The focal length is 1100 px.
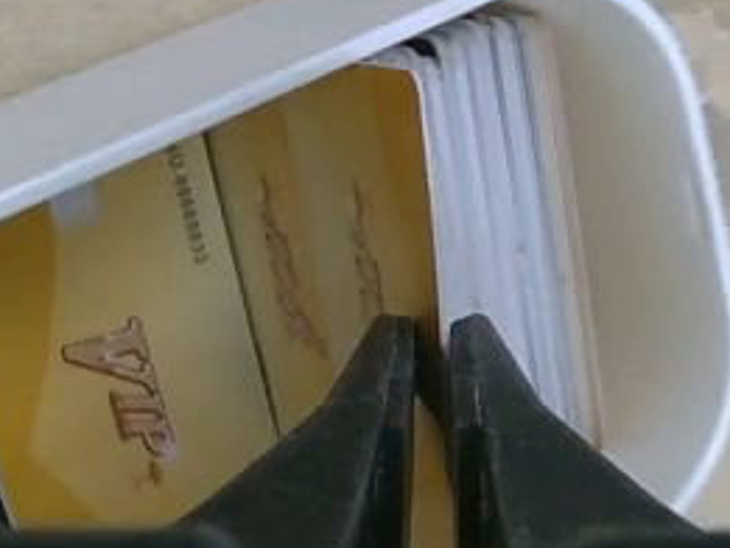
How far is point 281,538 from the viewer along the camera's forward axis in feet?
0.253

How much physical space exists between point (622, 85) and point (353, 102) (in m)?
0.053

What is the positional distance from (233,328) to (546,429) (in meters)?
0.124

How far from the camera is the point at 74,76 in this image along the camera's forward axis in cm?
20.2

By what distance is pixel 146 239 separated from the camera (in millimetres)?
205

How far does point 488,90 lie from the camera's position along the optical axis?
166mm

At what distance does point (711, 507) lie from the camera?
32.2 cm

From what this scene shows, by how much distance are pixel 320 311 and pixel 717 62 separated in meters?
0.155

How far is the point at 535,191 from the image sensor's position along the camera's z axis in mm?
173

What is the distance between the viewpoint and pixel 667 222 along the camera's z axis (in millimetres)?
187

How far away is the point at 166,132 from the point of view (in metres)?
0.133

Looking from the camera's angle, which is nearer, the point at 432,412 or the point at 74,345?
the point at 432,412

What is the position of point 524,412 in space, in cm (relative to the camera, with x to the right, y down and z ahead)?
(1.5, 1.3, 10.5)

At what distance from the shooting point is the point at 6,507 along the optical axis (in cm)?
20.1

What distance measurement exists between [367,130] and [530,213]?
1.37 inches

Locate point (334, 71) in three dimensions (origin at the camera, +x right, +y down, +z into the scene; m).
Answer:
(-0.004, -0.029, 0.155)

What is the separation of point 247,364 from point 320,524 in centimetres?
14.2

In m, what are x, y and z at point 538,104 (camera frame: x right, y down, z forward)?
(0.028, -0.027, 0.172)

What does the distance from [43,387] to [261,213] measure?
0.049 metres
